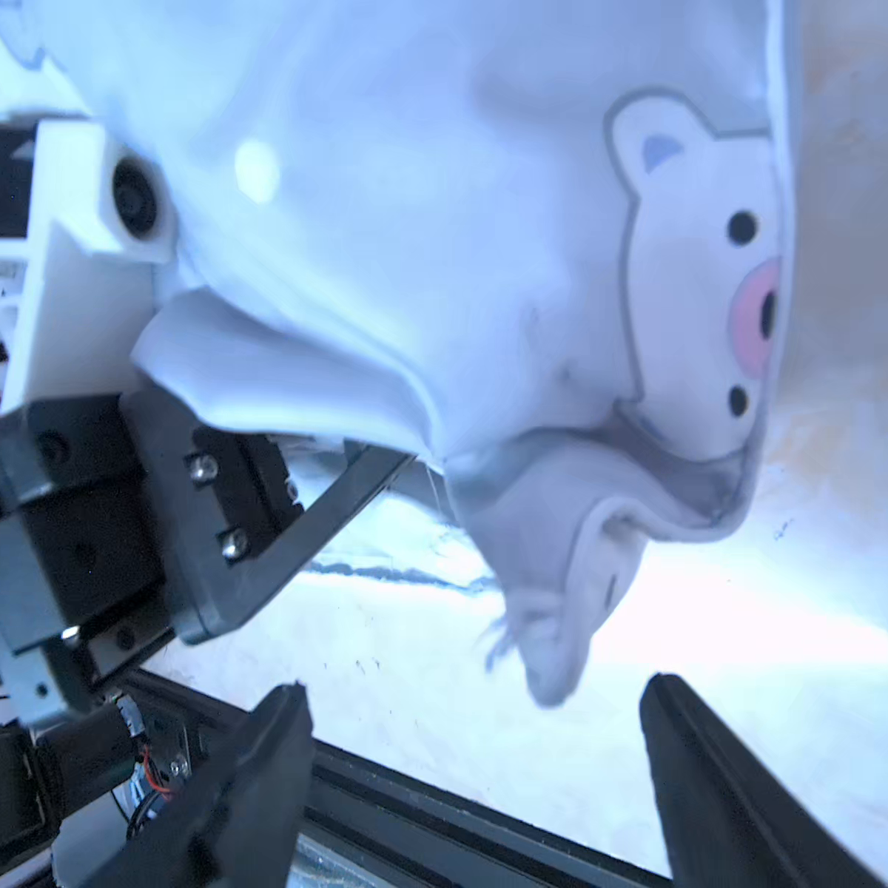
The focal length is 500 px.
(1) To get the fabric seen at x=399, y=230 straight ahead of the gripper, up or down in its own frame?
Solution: up
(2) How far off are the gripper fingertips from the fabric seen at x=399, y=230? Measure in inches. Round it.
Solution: 4
